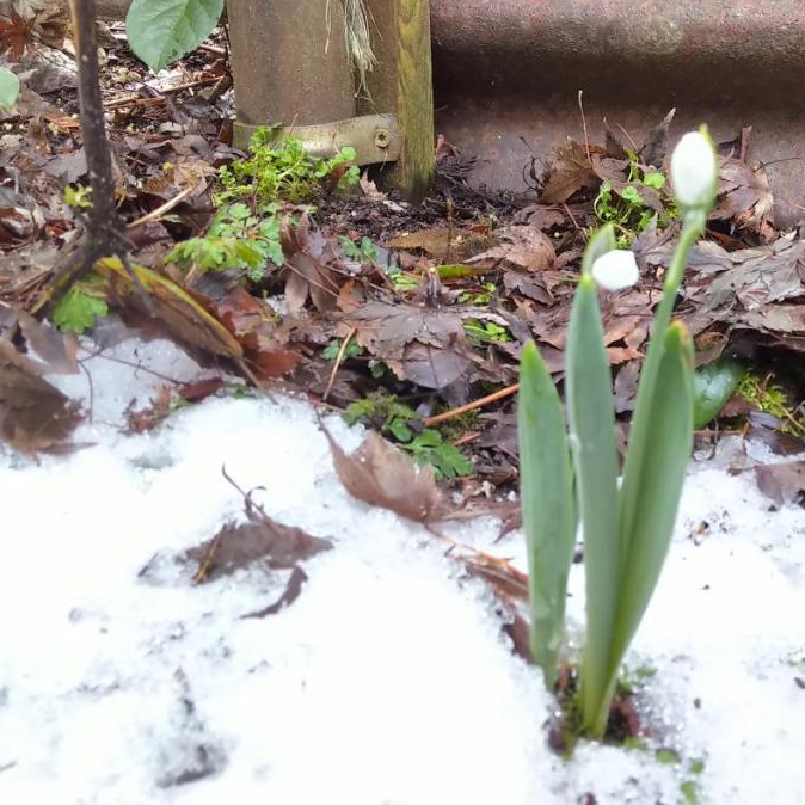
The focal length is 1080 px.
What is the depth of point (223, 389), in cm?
36.0
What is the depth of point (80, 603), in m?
0.293
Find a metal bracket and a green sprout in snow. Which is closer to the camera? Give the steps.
Metal bracket: pixel (338, 136), depth ≈ 51.4 cm
Green sprout in snow: pixel (593, 455), depth ≈ 23.8 cm
Depths: 23.8 < 51.4
Answer: green sprout in snow
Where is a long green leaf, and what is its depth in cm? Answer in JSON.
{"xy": [594, 481], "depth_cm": 23.9}
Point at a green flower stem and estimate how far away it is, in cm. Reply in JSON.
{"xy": [639, 483], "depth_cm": 24.4}
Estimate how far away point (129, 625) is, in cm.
29.0
